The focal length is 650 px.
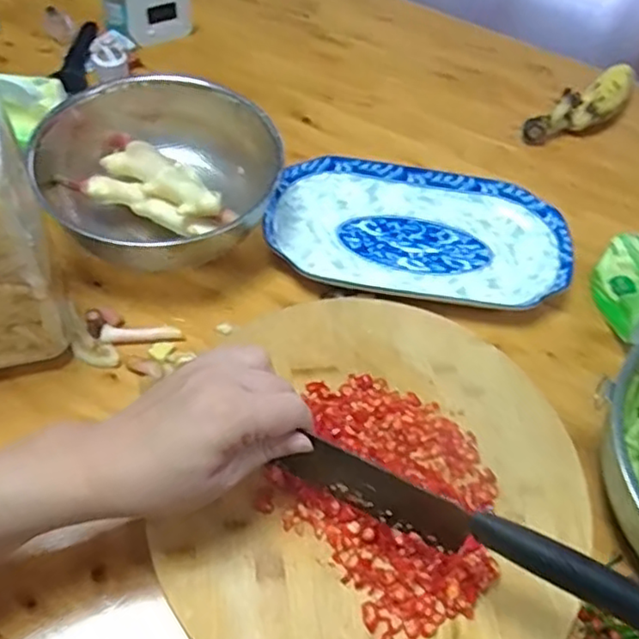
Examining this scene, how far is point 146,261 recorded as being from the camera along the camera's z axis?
1.779 feet

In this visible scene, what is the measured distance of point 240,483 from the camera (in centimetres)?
46.8

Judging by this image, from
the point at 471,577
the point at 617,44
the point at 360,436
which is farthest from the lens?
the point at 617,44

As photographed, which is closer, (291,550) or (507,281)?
(291,550)

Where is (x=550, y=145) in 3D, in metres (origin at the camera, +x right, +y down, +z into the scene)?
(0.263, -0.198, 0.746)

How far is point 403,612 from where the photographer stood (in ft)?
1.415

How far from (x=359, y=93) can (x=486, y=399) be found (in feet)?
1.334

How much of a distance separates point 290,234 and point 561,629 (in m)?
0.390

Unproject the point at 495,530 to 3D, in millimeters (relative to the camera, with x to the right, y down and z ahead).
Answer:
(101, 122, 377)

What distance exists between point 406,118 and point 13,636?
62.0cm

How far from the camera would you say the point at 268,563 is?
1.465 ft

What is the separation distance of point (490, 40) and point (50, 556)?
773 millimetres

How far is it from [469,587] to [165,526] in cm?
21.1

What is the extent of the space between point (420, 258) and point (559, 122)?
10.13 inches

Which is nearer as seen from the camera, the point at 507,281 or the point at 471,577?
the point at 471,577

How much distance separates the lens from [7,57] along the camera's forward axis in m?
0.748

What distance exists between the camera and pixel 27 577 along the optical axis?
0.440 m

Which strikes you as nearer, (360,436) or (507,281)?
(360,436)

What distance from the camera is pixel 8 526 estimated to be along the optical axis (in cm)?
35.1

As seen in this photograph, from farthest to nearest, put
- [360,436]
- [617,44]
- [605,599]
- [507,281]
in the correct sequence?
[617,44], [507,281], [360,436], [605,599]

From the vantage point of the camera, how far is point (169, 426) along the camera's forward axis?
14.74 inches

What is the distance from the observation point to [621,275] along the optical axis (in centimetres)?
61.3

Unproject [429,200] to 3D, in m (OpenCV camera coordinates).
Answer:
(0.112, -0.121, 0.665)
